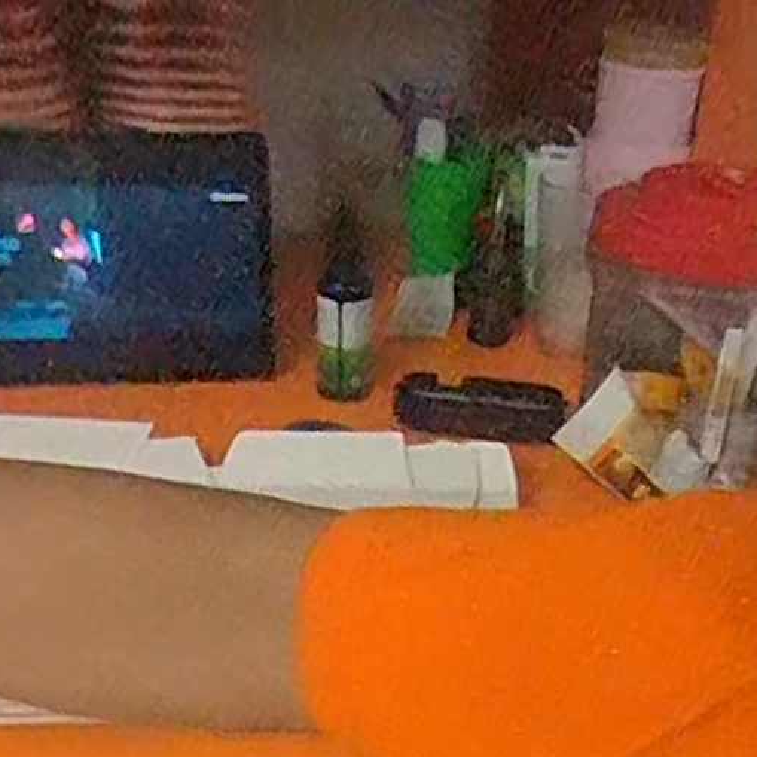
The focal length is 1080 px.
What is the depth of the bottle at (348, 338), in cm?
73.3
